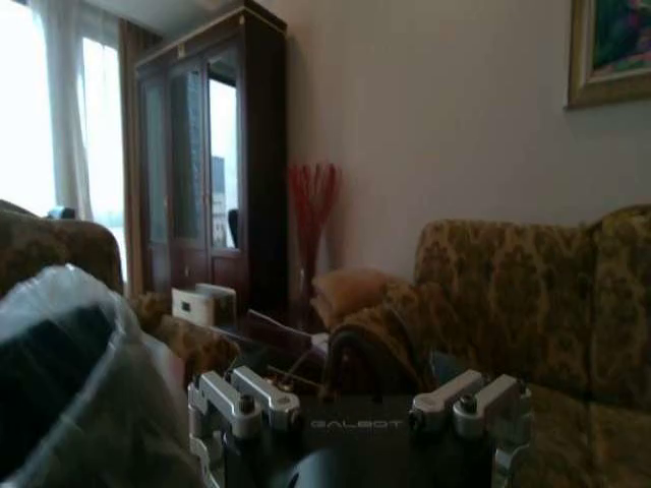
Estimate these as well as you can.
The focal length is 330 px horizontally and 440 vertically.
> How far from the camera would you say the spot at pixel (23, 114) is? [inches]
105.3 inches.
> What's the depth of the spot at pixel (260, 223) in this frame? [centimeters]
241.0 centimeters.
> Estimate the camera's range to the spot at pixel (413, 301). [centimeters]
131.0 centimeters.
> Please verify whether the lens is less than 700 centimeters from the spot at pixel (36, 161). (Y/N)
Y.
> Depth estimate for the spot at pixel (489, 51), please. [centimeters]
177.9 centimeters.
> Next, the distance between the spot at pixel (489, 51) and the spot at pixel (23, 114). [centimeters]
346.7 centimeters.
